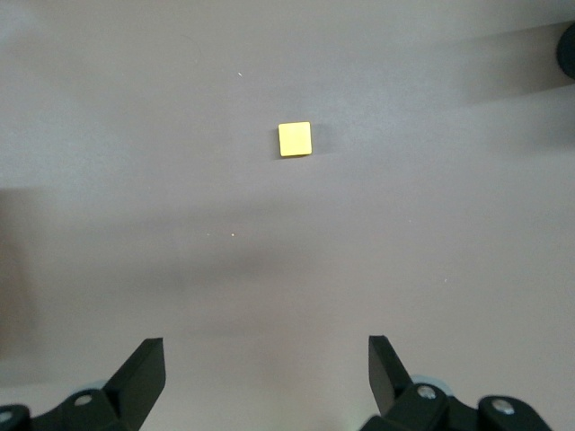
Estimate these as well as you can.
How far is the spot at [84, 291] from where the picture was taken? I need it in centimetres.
approx. 65.7cm
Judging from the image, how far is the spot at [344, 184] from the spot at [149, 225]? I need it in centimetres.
approx. 35.8cm
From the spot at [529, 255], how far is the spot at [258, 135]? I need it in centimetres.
approx. 52.2cm
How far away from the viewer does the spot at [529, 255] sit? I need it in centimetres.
approx. 60.9cm
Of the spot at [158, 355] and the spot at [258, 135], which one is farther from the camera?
the spot at [258, 135]
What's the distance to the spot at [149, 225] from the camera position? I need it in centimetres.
approx. 63.0cm
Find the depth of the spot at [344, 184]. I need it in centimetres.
approx. 60.3cm
